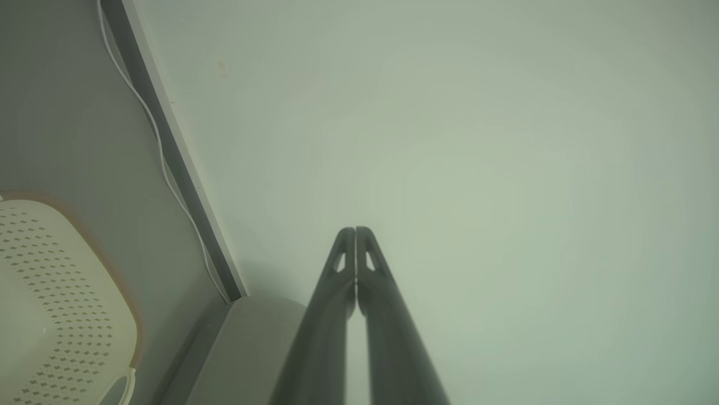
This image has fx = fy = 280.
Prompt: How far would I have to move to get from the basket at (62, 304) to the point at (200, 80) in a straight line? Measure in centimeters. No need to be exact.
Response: 50 cm

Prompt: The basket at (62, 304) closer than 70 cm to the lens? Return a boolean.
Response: True

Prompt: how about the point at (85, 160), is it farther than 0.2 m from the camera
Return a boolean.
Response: True

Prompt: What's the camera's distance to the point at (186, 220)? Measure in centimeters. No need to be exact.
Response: 77 cm

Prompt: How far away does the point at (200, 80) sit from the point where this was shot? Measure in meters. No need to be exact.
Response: 0.60 m

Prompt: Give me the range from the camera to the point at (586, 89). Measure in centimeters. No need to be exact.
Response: 57 cm

